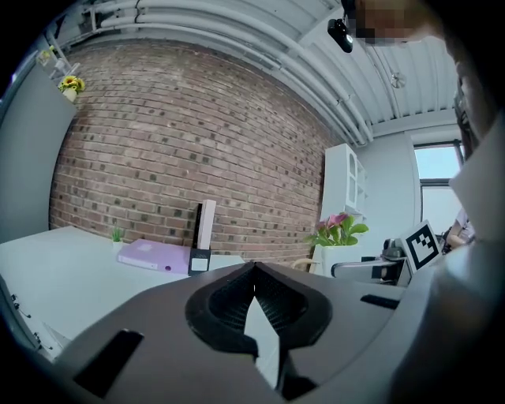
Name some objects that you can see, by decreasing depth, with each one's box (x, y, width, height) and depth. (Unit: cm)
- white wall cabinet: [321, 144, 47, 77]; 98.4 cm
- black and white binder: [188, 200, 28, 75]; 43.9 cm
- purple binder: [117, 239, 74, 36]; 40.1 cm

